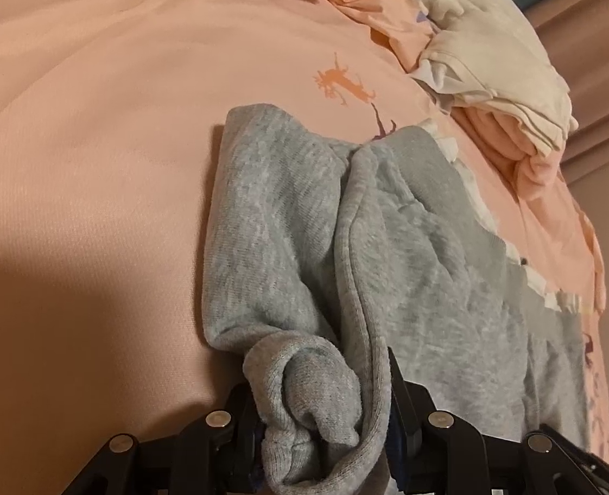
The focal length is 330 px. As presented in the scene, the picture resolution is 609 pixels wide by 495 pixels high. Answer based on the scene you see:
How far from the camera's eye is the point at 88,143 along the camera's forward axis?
0.100 metres

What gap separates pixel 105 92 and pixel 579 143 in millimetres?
1773

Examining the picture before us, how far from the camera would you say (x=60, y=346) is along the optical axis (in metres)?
0.073

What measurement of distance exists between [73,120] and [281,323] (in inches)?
4.30

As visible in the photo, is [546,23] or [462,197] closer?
[462,197]

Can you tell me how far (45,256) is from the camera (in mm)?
79

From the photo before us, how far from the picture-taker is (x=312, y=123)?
19.3cm

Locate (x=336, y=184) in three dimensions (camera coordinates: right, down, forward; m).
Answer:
(0.014, -0.029, 0.149)

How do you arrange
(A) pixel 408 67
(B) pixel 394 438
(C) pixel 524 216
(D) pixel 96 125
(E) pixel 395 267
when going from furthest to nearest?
(C) pixel 524 216 > (A) pixel 408 67 > (E) pixel 395 267 > (D) pixel 96 125 > (B) pixel 394 438

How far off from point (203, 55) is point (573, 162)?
5.786ft

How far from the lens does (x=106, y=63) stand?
0.116 meters

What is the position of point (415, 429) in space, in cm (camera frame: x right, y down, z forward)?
(2.6, 4.4, 6.9)

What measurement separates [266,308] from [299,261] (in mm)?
27

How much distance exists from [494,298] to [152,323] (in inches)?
8.04

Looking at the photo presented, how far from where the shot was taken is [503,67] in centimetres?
35.2

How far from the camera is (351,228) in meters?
0.134

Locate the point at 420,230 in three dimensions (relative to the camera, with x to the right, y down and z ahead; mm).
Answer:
(67, -11, 187)

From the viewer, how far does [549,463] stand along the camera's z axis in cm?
4.8

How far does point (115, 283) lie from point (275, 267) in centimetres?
5.2

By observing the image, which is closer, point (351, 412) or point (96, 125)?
point (351, 412)

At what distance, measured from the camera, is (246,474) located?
0.201 feet

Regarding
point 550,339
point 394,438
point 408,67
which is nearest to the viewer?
point 394,438
